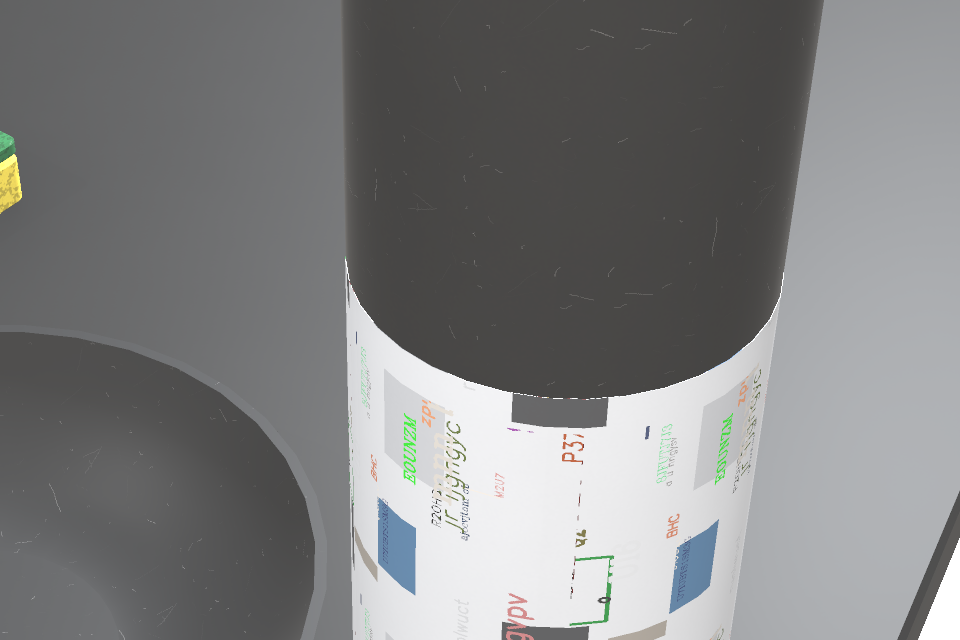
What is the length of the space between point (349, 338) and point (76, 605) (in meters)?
0.16

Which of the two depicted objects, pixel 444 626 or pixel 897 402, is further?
pixel 897 402

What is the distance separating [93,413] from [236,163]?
15.5 centimetres

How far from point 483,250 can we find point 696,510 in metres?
0.08

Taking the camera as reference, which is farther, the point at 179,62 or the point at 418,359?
the point at 179,62

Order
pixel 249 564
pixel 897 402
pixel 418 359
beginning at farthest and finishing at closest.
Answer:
pixel 897 402 → pixel 249 564 → pixel 418 359

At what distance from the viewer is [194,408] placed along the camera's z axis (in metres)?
0.57

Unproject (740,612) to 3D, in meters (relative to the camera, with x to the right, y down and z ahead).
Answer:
(0.069, 0.078, 0.561)

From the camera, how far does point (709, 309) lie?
0.39 meters

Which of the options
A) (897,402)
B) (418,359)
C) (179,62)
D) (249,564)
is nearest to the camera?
(418,359)

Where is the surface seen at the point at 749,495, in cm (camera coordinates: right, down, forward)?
(5.7, 3.7, 44.9)

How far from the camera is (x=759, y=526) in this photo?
0.59 m

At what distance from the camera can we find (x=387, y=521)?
1.433ft

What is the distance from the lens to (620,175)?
360 mm

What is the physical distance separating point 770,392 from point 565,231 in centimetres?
27.4

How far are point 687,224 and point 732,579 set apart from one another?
0.12 meters

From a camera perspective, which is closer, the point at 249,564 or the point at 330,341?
the point at 249,564

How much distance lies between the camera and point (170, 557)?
1.835ft

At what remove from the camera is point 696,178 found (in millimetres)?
365

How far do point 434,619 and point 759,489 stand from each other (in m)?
0.18

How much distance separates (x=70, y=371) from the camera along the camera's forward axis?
22.98 inches

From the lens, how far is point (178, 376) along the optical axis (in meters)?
0.57

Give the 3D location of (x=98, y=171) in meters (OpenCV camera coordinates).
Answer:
(-0.128, -0.050, 0.707)
